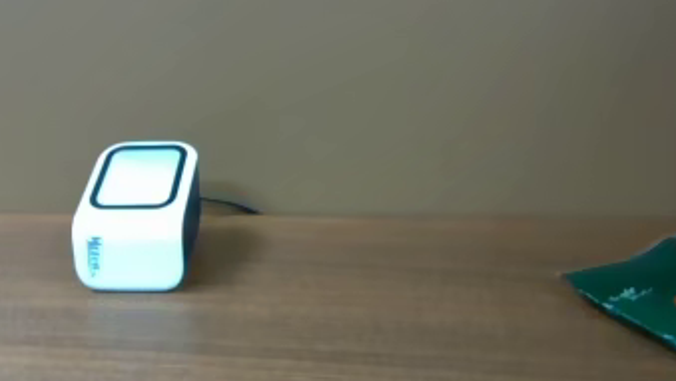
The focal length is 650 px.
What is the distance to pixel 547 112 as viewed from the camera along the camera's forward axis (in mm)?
602

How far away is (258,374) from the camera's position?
0.410 metres

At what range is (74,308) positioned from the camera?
19.05 inches

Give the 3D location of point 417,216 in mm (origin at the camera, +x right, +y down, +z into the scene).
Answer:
(75, 26, 638)

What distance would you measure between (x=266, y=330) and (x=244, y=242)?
146 millimetres

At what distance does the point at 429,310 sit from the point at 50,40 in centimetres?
41.8

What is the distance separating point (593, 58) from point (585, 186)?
11.8 cm

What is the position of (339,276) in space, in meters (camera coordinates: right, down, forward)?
(0.000, 0.071, 0.529)

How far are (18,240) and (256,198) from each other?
23.3cm

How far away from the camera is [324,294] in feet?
1.658

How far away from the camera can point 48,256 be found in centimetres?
56.3

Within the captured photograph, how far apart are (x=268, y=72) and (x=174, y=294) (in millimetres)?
220

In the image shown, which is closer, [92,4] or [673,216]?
[92,4]

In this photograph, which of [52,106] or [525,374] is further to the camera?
[52,106]

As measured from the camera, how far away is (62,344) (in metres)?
0.438

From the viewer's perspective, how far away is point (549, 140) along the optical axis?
0.612 meters

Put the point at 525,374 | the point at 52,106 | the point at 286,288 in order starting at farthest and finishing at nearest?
the point at 52,106 > the point at 286,288 > the point at 525,374

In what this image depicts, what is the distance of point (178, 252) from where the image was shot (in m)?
0.495

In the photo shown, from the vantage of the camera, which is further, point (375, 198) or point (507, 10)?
point (375, 198)

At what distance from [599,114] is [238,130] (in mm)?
325

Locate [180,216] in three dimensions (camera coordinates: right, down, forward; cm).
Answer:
(-12.5, 2.1, 49.9)

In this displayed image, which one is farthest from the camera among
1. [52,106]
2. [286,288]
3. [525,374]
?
[52,106]

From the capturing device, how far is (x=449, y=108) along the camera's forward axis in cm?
60.2
